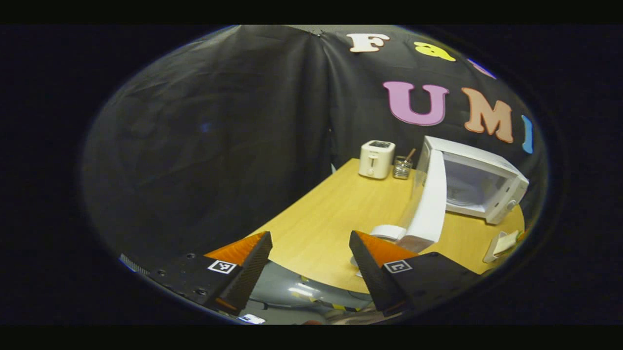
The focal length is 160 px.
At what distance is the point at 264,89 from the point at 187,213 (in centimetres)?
63.7

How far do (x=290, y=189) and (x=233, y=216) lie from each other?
328 millimetres

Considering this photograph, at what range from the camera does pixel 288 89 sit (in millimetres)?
598

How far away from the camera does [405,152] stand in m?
0.69

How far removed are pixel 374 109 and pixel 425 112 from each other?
268 millimetres

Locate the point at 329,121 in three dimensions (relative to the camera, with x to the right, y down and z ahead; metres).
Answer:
(0.103, -0.342, 0.827)

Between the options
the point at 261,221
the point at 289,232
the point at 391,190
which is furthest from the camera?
the point at 261,221

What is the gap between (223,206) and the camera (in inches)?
22.26

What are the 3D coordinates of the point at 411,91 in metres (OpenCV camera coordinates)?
(0.478, -0.461, 0.535)

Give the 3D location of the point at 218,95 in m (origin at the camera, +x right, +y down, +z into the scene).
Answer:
(-0.329, -0.323, 0.415)

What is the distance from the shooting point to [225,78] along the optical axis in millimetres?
400

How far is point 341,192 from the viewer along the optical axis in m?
0.53

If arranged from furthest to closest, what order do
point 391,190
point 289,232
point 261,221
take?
point 261,221, point 391,190, point 289,232

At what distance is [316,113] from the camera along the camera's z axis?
0.75 metres

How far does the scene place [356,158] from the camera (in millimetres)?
838

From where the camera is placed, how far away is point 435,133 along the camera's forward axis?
1.826 ft

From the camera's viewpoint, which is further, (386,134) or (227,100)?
(386,134)

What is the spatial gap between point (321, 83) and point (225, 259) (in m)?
0.88

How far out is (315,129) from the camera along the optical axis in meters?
0.79

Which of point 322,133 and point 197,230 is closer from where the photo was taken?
point 197,230

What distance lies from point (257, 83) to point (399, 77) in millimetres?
654

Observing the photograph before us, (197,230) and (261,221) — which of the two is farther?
(261,221)

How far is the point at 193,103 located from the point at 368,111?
2.540ft
